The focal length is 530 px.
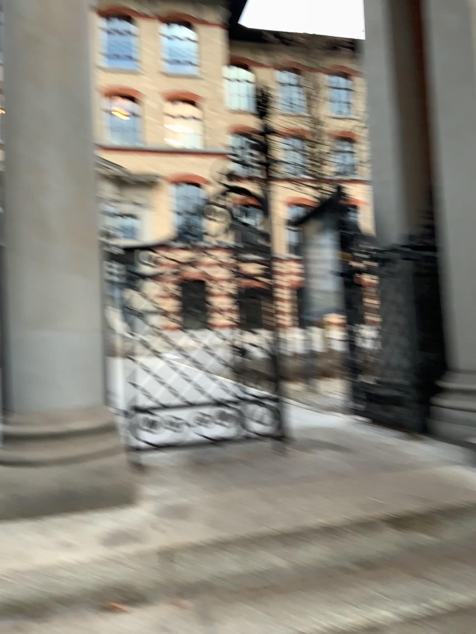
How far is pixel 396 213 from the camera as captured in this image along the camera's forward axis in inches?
132

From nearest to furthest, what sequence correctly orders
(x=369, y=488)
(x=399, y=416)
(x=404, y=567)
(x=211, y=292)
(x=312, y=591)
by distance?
(x=312, y=591) < (x=404, y=567) < (x=369, y=488) < (x=211, y=292) < (x=399, y=416)

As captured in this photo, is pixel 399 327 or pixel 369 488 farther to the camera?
pixel 399 327

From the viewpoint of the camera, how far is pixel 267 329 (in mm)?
2830

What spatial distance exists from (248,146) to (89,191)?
1.05 metres

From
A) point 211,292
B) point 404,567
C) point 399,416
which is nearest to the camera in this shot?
point 404,567

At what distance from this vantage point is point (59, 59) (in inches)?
83.1

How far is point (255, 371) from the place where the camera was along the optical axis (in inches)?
109

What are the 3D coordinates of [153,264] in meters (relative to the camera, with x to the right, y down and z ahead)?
(-0.43, -0.23, 2.71)

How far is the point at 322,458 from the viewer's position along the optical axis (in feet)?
8.13

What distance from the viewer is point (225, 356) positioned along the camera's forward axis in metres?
2.75

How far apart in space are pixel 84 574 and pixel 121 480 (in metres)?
0.46

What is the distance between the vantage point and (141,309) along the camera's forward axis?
105 inches

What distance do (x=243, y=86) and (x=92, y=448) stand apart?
201 centimetres

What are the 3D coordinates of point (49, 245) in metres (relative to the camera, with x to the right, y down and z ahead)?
(-0.72, -0.25, 2.03)

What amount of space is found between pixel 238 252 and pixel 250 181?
401mm

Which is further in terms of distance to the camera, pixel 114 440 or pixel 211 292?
pixel 211 292

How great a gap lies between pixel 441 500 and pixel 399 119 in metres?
2.45

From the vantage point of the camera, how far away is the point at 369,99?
3520 millimetres

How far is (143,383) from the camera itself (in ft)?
8.62

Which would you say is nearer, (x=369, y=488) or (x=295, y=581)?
(x=295, y=581)

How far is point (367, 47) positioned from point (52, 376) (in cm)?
292

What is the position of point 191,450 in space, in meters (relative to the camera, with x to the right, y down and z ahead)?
(-0.23, 0.70, 2.63)
